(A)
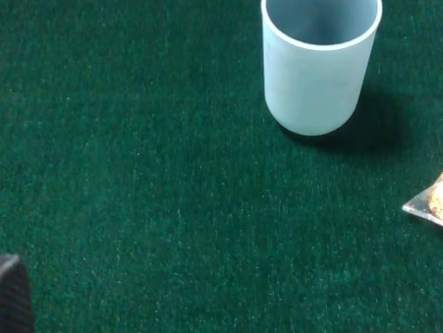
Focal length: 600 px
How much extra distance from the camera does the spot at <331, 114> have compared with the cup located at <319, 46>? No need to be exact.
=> ~6 centimeters
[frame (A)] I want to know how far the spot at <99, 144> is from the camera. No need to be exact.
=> ~43 centimeters
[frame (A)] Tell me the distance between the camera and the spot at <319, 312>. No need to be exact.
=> ~36 centimeters
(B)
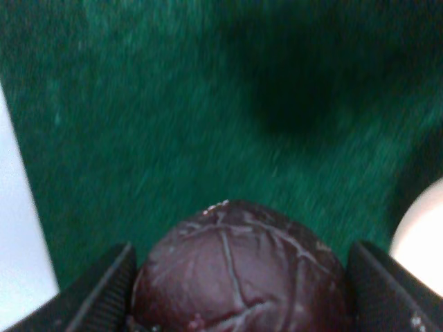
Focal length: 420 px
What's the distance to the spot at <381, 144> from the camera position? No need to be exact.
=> ~22 centimeters
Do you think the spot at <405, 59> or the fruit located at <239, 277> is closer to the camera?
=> the fruit located at <239, 277>
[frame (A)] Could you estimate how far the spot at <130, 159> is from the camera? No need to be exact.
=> ~42 centimeters
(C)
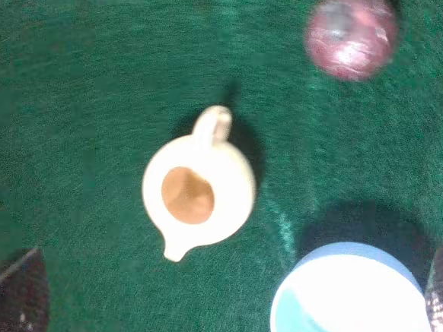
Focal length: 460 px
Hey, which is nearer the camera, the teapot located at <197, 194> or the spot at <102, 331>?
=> the teapot located at <197, 194>
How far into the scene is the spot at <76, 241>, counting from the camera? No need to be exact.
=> ~46 centimeters
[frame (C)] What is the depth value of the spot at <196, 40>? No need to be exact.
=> ~38 centimeters
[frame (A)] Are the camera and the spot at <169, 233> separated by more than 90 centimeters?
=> no
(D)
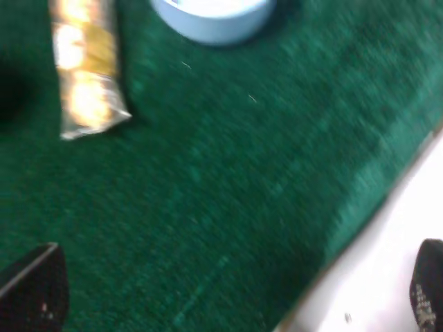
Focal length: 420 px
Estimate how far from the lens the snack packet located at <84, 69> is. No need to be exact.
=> ~33 centimeters
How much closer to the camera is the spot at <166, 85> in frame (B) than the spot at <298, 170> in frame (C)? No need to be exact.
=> 11 centimeters
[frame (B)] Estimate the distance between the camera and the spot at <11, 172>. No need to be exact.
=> ~32 centimeters
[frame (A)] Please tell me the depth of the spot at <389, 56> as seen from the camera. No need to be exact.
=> ~46 centimeters
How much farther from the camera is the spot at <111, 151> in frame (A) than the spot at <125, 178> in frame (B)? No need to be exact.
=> 14 centimeters
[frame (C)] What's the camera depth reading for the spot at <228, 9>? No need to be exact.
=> ~37 centimeters
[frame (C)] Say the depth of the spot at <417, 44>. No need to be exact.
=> ~34 centimeters
